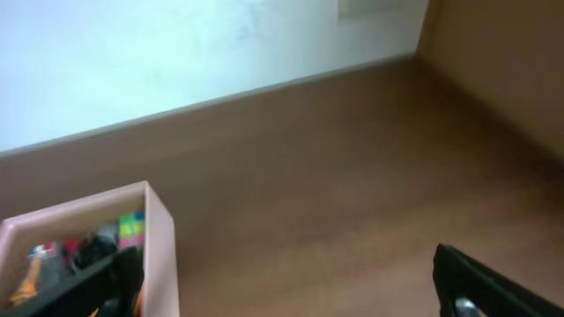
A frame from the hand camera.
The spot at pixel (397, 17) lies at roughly 26.6 inches from the camera.
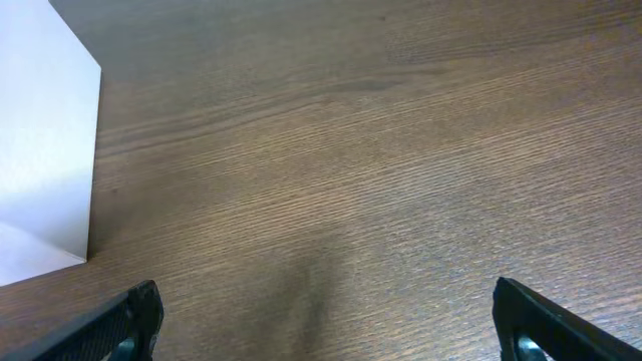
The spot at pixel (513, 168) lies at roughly 8.3 inches from the camera.
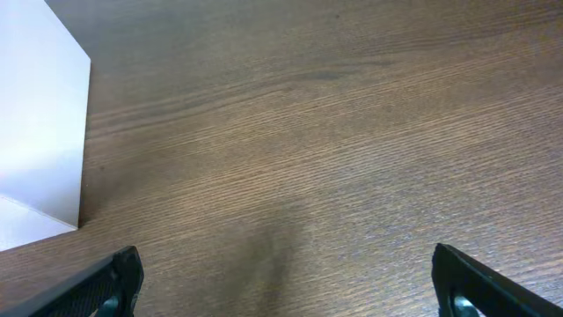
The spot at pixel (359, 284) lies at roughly 6.6 inches from the camera.
